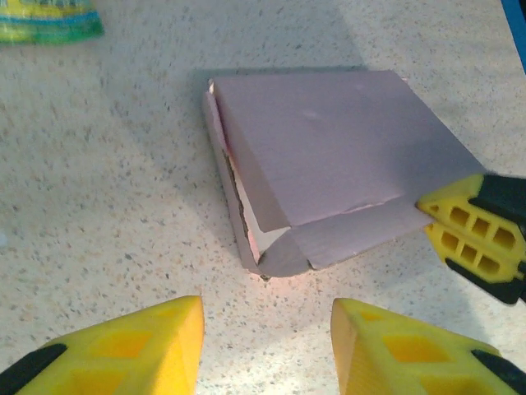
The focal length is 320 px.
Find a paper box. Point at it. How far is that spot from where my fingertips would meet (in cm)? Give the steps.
Where the fingertips would meet: at (267, 314), depth ≈ 9.3 cm
Paper box: at (327, 156), depth ≈ 21.0 cm
Ahead = object depth - fingertip depth = 21.0 - 9.3 = 11.7 cm
Right of the fingertips ≈ 4.1 cm
Down from the fingertips ≈ -6.1 cm
Total distance = sqrt(ahead^2 + right^2 + down^2) = sqrt(11.7^2 + 4.1^2 + (-6.1)^2) = 13.8 cm
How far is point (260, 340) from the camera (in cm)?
24.0
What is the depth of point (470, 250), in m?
0.181
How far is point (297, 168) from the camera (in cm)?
19.8
